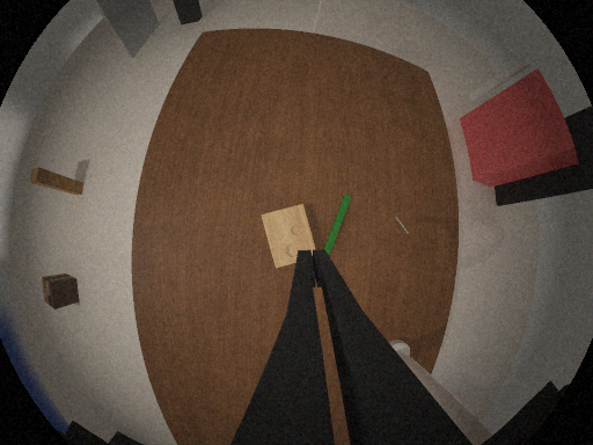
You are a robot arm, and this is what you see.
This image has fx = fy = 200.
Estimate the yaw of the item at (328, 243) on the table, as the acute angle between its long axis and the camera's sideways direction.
67°
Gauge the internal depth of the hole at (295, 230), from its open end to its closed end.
4 mm
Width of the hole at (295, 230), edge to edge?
16 mm
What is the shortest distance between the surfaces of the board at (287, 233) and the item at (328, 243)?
9 mm
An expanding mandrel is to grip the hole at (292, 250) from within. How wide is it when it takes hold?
23 mm
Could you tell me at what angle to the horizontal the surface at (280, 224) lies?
0°
